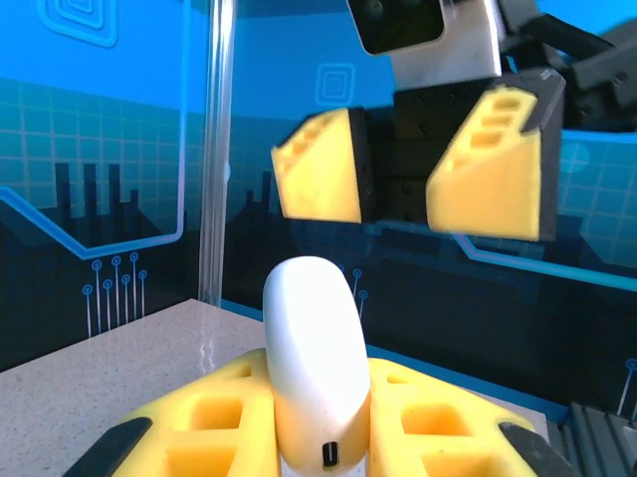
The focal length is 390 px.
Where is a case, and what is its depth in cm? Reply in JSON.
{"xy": [314, 358], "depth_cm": 7.0}
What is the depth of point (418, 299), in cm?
69.9
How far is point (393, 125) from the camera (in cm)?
19.9
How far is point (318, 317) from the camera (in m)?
0.074
